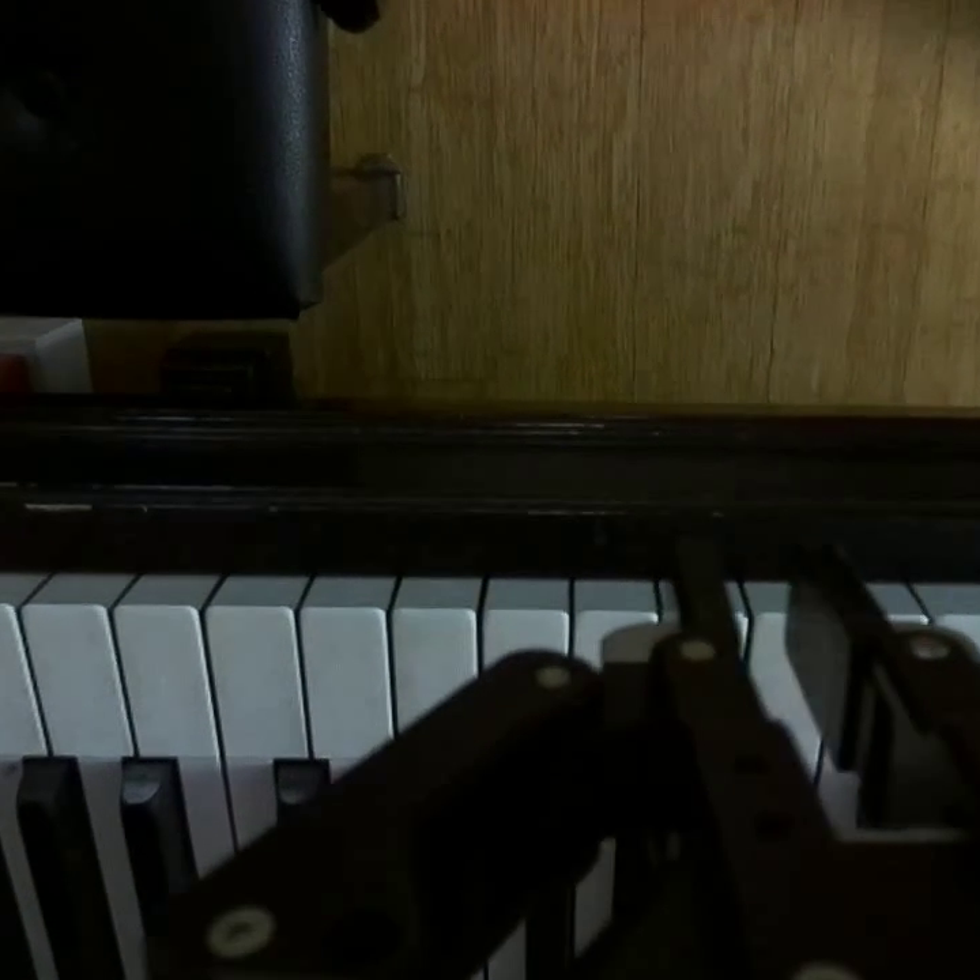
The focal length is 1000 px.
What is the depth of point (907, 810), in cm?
11.3
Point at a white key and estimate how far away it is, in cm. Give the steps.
Pixel: (249, 617)
Opposite edges: (217, 711), (305, 711)
Span in pixels = 305 - 217 = 88 px
Physical span ≈ 2.4 cm
Distance = focal length × physical span / span in pixels = 1000 × 2.4 / 88 = 27.3 cm
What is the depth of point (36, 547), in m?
0.270
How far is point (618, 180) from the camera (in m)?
0.926
